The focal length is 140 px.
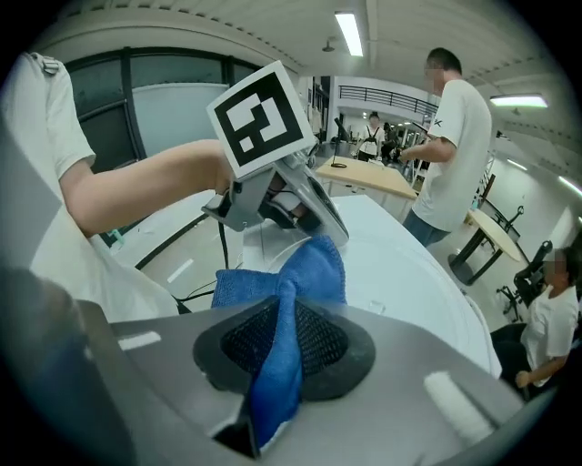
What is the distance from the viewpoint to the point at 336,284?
11.7cm

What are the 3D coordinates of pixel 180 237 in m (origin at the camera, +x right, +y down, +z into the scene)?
(-1.558, 0.129, 1.631)

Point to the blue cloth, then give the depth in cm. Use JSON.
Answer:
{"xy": [300, 274], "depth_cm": 11.2}

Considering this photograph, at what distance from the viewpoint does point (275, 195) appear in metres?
0.13

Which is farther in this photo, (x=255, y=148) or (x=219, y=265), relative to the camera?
(x=219, y=265)

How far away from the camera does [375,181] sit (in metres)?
1.13

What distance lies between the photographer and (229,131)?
0.09 m

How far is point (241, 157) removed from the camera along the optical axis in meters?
0.10

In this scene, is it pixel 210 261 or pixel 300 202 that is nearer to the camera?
pixel 300 202

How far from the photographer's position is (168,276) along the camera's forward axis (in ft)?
3.92

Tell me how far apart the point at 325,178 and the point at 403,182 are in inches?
34.68

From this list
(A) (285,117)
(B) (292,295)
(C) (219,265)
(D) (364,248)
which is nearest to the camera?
(A) (285,117)

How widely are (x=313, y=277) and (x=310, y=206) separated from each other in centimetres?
6.5

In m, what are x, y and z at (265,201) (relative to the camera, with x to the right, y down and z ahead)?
(-0.026, -0.028, 0.142)

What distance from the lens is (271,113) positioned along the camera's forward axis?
7.7 cm

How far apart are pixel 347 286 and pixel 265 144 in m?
0.16

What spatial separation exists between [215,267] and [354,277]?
1558 millimetres

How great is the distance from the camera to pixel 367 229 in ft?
0.69
